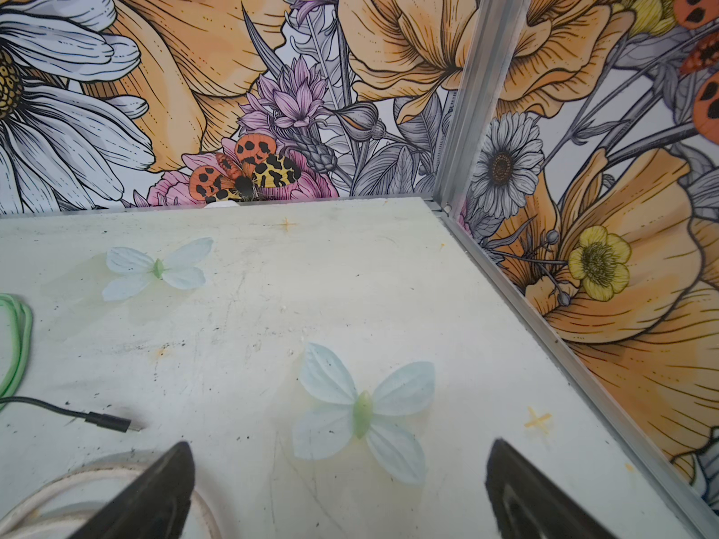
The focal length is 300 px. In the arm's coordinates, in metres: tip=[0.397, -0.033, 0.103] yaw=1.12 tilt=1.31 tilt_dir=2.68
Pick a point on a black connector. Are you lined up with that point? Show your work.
Black connector: pixel (108, 422)
Going straight down, the gripper lands at: (329, 535)
Gap right in the picture ≈ -0.134 m
Gap up in the picture ≈ 0.048 m
Picture right, in the arm's axes = (cos(yaw), sin(yaw)) = (cos(1.12), sin(1.12)) = (0.436, 0.900)
Picture up, in the arm's axes = (-sin(yaw), cos(yaw)) = (-0.900, 0.436)
Move = gap right * picture right + gap up * picture up = -0.134 * (0.436, 0.900) + 0.048 * (-0.900, 0.436) = (-0.102, -0.100) m
New position = tip + move = (0.397, -0.033) + (-0.102, -0.100) = (0.295, -0.133) m
Length of the move = sqrt((-0.102)^2 + (-0.100)^2) = 0.143 m
Lined up (within 0.02 m)? 0.143 >= 0.02, so no
